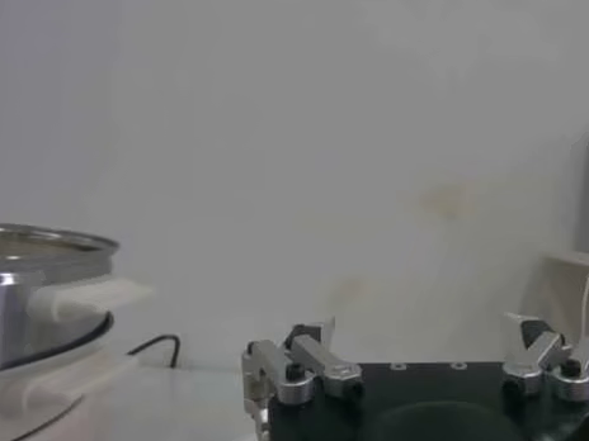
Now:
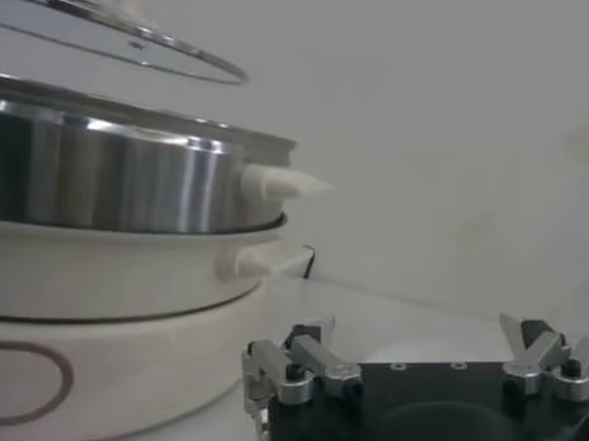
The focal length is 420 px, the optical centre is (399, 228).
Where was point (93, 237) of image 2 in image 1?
out of view
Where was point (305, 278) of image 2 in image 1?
[171, 367]
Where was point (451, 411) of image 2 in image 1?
on the gripper
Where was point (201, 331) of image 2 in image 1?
out of view
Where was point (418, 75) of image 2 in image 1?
[271, 153]
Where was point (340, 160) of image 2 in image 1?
[199, 241]
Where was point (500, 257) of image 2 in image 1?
[370, 318]
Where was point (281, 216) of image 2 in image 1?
[103, 323]
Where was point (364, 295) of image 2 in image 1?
[235, 377]
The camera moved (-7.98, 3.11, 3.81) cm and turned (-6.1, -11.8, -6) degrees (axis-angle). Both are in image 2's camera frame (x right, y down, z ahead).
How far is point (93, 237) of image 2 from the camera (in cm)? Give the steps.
In image 1: out of view, so can't triangulate
Estimated depth: about 22.9 cm
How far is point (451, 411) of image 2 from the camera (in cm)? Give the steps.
In image 1: it moves with the camera, so can't triangulate
Estimated depth: about 13.7 cm
